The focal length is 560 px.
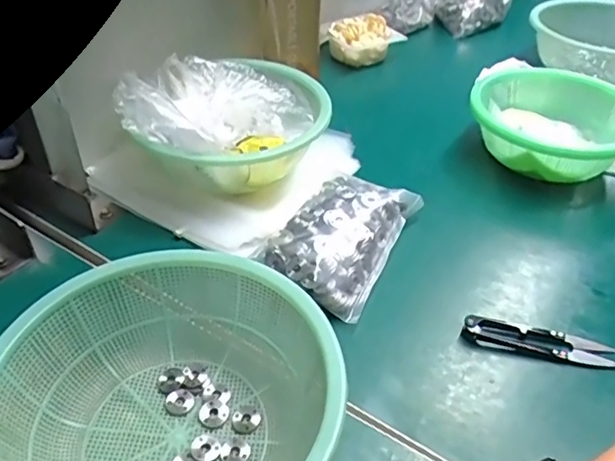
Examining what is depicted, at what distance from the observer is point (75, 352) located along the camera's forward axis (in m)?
0.35

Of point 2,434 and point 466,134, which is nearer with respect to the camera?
point 2,434

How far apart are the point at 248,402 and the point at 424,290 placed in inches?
6.36

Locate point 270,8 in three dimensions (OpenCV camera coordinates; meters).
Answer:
(-0.039, -0.236, 0.597)

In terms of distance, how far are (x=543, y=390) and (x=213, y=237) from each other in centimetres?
26.9

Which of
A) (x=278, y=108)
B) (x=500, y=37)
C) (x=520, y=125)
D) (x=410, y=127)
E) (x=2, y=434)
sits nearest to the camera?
(x=2, y=434)

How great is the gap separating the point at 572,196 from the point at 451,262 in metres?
0.17

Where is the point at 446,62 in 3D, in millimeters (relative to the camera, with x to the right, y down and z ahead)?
(204, -247, 824)

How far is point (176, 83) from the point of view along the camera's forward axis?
0.55 metres

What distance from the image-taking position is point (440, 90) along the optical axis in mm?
762

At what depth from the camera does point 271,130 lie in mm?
528

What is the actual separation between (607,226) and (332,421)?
13.93 inches

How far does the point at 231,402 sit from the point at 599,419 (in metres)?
0.23

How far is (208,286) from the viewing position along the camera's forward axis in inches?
14.30

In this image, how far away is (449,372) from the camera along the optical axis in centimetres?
37.5

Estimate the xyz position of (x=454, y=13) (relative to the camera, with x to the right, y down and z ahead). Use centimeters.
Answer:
(22.3, -32.8, 84.8)

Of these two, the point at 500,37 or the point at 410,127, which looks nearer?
the point at 410,127

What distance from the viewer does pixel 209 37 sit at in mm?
624

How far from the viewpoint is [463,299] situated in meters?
0.42

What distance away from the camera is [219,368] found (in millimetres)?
368

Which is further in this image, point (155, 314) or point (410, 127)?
point (410, 127)

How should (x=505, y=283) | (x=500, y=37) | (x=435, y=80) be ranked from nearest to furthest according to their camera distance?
(x=505, y=283)
(x=435, y=80)
(x=500, y=37)

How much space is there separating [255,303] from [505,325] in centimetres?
17.8
